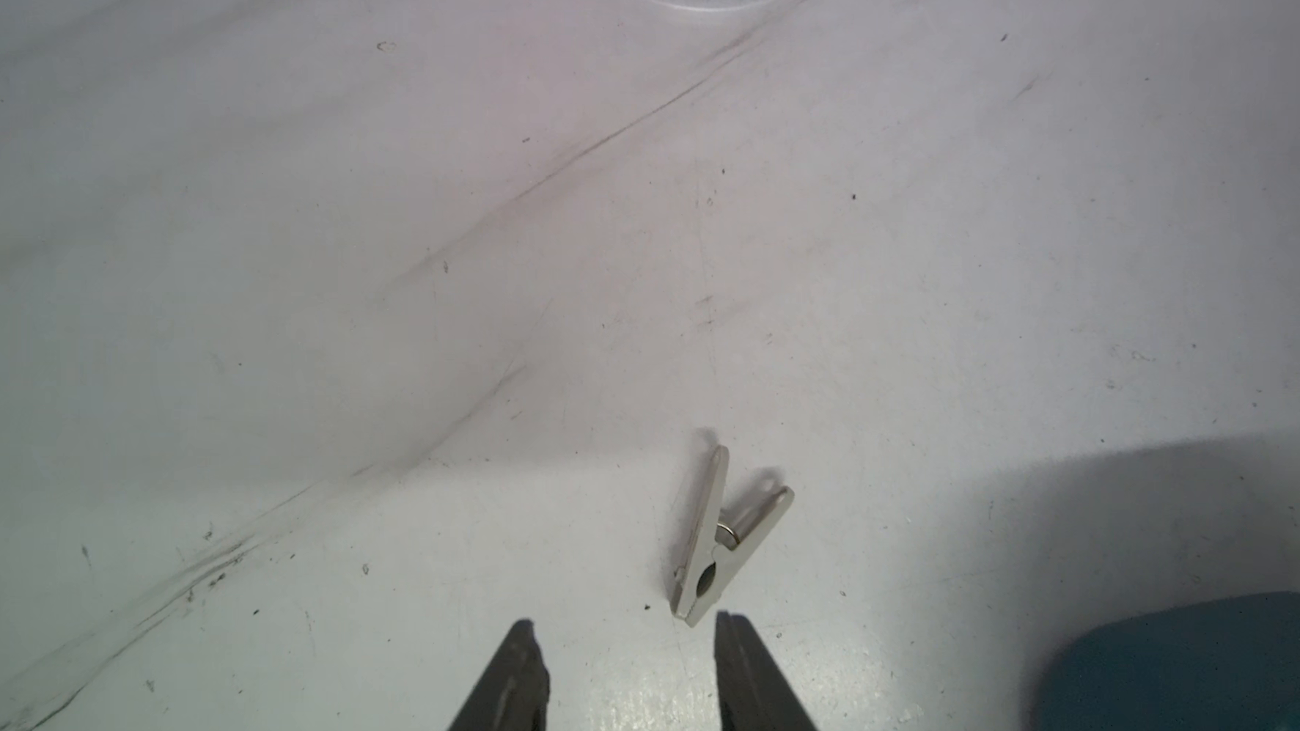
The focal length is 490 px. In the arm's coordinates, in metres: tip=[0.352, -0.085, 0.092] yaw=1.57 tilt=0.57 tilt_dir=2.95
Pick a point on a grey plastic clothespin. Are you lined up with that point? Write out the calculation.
Grey plastic clothespin: at (721, 544)
Going straight down, the gripper lands at: (586, 532)
Offset right in the picture: about 0.047 m
Offset up in the picture: about -0.005 m
Picture right, in the arm's axes = (cos(yaw), sin(yaw)) = (cos(1.57), sin(1.57)) = (0.001, 1.000)
Picture up, in the arm's axes = (-sin(yaw), cos(yaw)) = (-1.000, 0.001)
Move = offset right * picture right + offset up * picture up = 0.047 * (0.001, 1.000) + (-0.005) * (-1.000, 0.001) = (0.005, 0.047) m
Goal = tip + move = (0.352, -0.085) + (0.005, 0.047) = (0.357, -0.038) m
Distance to move = sqrt(0.005^2 + 0.047^2) = 0.047 m
Lined up (within 0.02 m)? 0.047 >= 0.02, so no
